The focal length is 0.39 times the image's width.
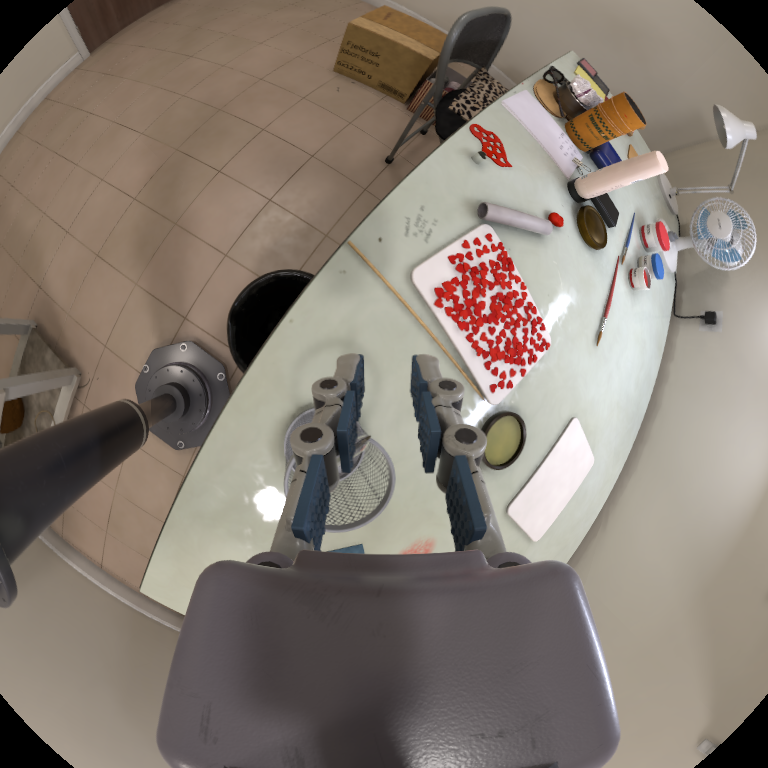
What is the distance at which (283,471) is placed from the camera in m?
0.283

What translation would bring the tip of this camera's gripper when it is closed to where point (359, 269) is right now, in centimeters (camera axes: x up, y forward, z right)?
(11.9, 14.3, -2.6)

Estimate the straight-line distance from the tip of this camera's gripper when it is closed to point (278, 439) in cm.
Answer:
18.2

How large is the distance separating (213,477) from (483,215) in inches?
17.06

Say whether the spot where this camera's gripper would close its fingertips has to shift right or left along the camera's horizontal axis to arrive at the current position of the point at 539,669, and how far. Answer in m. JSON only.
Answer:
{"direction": "right", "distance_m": 0.022}

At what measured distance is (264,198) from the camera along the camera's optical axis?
864mm

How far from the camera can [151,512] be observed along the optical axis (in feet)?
2.790

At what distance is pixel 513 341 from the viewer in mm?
343

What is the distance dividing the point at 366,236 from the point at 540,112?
0.480 m

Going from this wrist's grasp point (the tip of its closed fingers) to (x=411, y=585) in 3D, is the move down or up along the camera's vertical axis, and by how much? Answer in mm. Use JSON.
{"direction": "down", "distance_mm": 30}

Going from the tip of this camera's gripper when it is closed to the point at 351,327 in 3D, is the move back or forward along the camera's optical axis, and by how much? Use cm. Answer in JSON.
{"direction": "forward", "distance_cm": 14.8}

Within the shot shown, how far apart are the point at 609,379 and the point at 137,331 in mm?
1341

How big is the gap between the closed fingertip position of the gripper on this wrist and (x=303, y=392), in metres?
0.162

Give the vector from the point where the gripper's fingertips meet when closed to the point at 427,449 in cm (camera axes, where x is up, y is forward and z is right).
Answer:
(-2.0, -3.5, 1.4)

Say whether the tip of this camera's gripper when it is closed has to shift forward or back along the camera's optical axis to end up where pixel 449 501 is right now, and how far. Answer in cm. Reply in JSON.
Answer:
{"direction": "back", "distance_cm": 4.9}

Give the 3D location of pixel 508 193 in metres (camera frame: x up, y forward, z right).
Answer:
(0.265, 0.329, 0.173)

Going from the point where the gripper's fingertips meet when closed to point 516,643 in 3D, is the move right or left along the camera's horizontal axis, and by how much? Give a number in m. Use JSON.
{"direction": "right", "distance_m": 0.019}

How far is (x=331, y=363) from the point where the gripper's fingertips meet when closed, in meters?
0.158

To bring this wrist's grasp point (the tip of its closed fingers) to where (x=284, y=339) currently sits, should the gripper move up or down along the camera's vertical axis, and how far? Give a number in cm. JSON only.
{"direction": "up", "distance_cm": 4.6}

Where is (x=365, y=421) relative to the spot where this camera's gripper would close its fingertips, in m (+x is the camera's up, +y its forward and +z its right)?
(-0.035, 0.165, -0.021)
